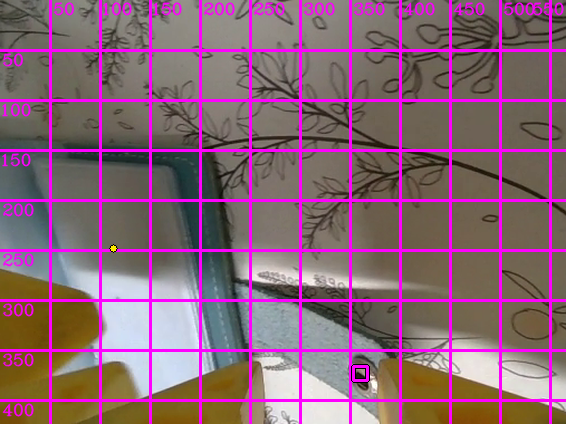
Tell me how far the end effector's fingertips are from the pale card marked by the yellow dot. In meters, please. It's 0.082 meters.
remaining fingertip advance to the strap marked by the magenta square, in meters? 0.021 meters.
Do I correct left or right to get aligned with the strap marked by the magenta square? Confirmed: right.
